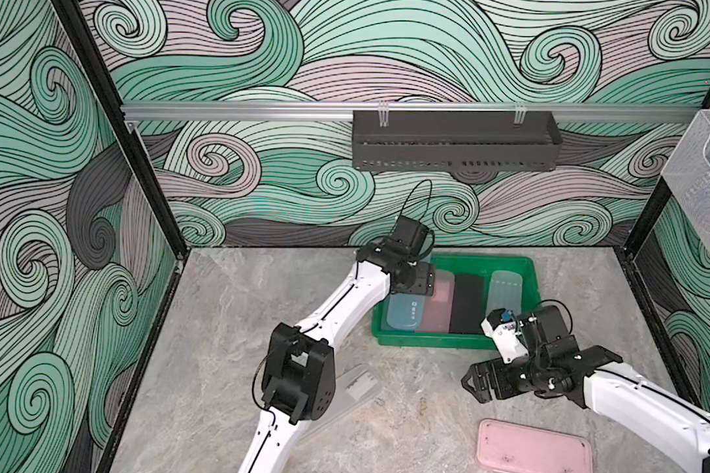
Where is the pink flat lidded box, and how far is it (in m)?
(562, 458), 0.855 m
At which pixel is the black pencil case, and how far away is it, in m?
(467, 303), 1.106 m
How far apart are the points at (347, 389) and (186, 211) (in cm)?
62.4
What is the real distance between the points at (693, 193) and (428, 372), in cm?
62.3
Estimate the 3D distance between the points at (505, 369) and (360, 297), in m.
0.275
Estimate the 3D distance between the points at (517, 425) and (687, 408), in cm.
43.0
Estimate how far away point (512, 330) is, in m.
0.799
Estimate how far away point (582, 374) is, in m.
0.610
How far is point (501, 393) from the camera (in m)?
0.778
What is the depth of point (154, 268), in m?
1.157
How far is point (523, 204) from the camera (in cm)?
118.3
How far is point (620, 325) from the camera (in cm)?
109.4
